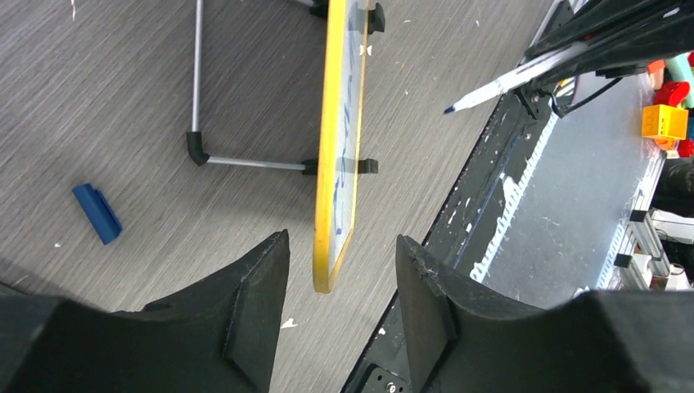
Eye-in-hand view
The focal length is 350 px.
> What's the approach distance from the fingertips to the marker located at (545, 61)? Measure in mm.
The along-axis distance from the fingertips to the marker located at (545, 61) works out to 102 mm.
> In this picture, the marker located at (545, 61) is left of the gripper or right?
In the photo, the marker located at (545, 61) is found to the right of the gripper.
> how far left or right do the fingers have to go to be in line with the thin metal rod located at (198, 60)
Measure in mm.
Centering the tool tip on the thin metal rod located at (198, 60) calls for a sideways translation of 109 mm to the left.
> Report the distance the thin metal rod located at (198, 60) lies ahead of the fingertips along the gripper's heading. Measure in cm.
The approach depth from the fingertips to the thin metal rod located at (198, 60) is about 16.8 cm.
